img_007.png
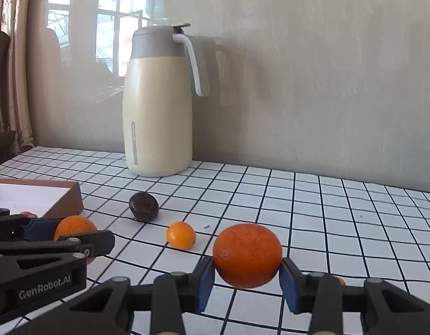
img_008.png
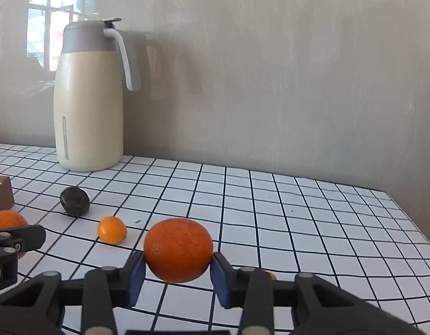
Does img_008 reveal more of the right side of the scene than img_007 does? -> yes
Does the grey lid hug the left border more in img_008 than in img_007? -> yes
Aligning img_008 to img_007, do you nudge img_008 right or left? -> right
